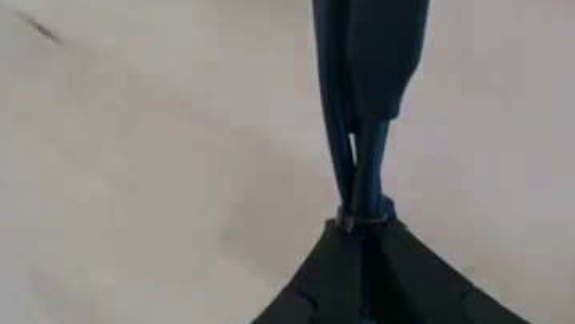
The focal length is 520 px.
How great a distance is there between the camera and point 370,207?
96 mm

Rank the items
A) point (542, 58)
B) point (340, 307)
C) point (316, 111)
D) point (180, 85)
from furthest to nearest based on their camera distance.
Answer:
point (180, 85) > point (316, 111) > point (542, 58) > point (340, 307)

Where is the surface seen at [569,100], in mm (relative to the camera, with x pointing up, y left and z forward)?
(21, -94, 168)

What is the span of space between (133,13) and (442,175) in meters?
0.15

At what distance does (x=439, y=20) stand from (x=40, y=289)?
0.638 feet

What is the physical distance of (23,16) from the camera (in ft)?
0.81

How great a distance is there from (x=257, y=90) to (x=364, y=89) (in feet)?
0.40

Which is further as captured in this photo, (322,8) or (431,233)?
(431,233)

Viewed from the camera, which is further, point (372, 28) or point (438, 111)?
point (438, 111)

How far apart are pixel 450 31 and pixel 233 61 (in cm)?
8.5

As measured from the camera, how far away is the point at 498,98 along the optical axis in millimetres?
175

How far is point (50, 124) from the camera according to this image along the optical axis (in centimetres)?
23.5

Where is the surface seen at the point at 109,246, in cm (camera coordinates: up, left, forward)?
(-3.4, 7.2, 21.6)

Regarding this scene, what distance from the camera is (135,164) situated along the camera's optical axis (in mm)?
218

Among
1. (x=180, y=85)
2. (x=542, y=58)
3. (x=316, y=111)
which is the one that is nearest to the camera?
(x=542, y=58)

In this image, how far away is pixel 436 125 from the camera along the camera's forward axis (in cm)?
18.1

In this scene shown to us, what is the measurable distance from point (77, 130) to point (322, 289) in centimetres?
18.5

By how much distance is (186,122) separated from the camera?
0.21m

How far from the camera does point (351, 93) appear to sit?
0.298 ft

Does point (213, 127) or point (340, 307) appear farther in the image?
point (213, 127)

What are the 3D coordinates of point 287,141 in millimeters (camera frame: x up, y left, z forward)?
(8, 0, 198)

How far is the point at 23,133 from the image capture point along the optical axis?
9.41 inches

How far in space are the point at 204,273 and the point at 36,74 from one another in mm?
123
